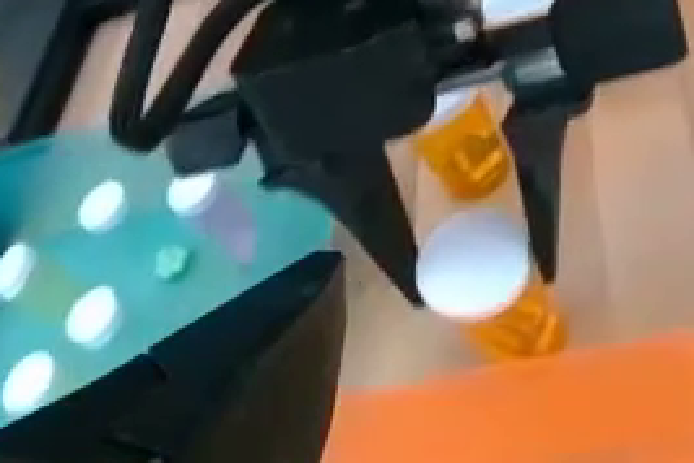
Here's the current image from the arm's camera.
Operator: Tell me the width of the white cap near (x=474, y=271) in the real world.
Robot: 4.3 centimeters
Operator: What is the depth value of the white cap near (x=474, y=271)?
Robot: 31.0 centimeters
